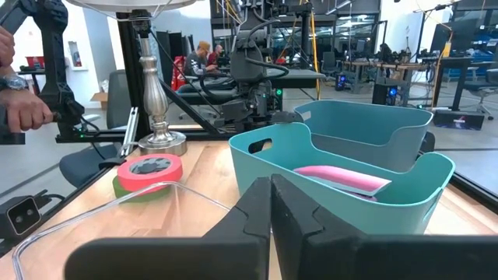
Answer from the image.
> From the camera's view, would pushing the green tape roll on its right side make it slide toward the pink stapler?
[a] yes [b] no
b
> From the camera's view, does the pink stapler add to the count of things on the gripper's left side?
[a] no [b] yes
a
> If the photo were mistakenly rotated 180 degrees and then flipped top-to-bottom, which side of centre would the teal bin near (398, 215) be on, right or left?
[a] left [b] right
a
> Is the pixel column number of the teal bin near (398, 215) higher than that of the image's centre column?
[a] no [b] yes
b
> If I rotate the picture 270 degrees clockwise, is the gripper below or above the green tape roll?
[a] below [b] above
b
